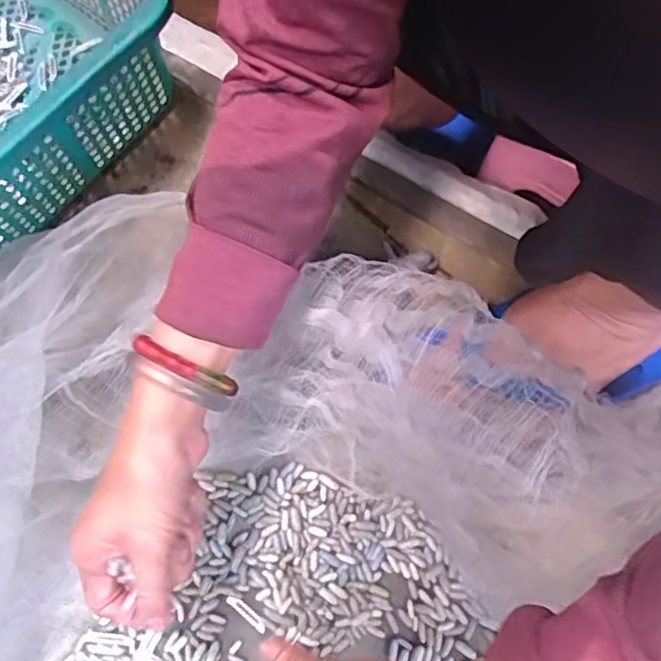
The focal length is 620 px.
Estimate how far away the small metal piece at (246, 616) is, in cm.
43.8
